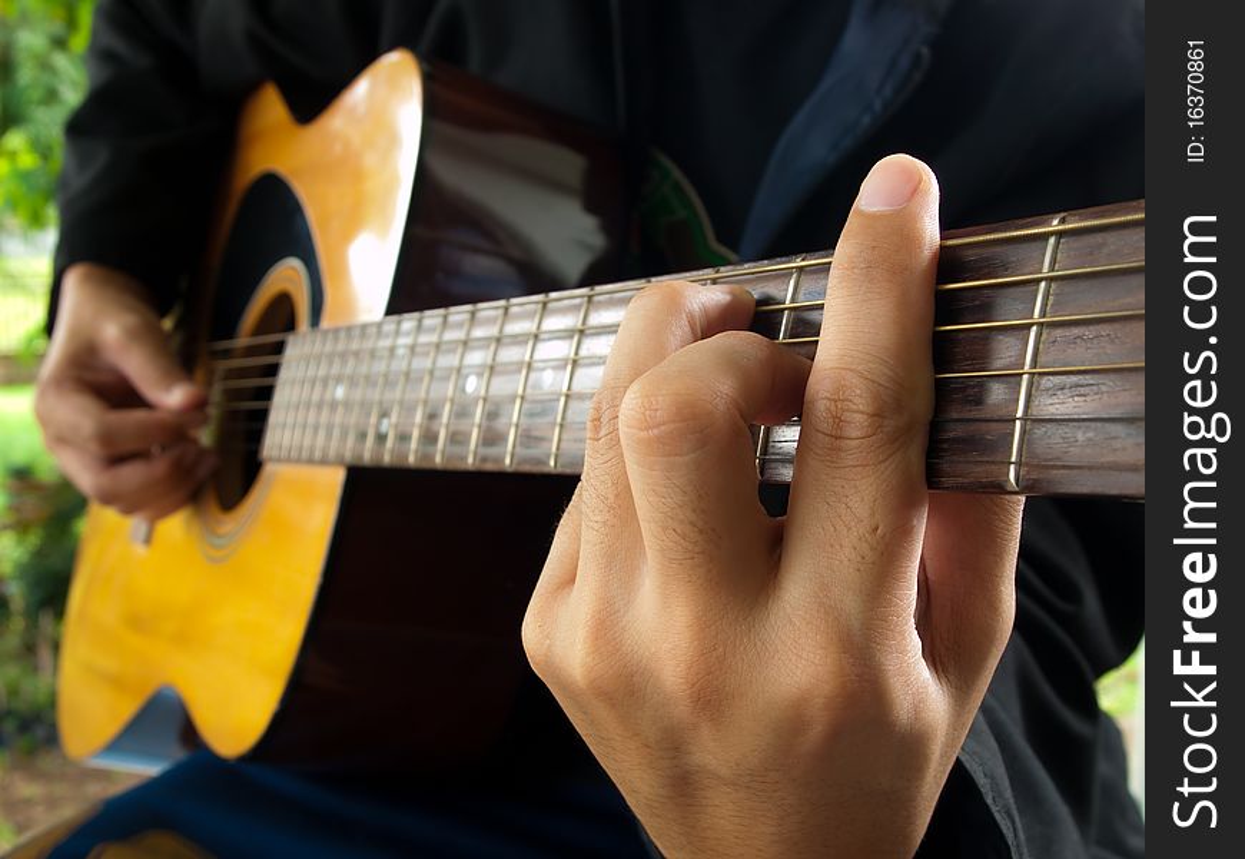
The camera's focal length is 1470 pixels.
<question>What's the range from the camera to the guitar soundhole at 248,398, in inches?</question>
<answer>22.8 inches</answer>
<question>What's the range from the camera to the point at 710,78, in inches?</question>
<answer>19.6 inches</answer>
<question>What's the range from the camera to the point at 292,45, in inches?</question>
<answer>24.7 inches</answer>
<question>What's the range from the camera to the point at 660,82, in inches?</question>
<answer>20.4 inches</answer>
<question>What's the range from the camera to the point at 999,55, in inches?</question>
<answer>17.6 inches</answer>
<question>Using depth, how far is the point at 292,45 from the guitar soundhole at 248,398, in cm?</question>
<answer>16.0 centimeters</answer>
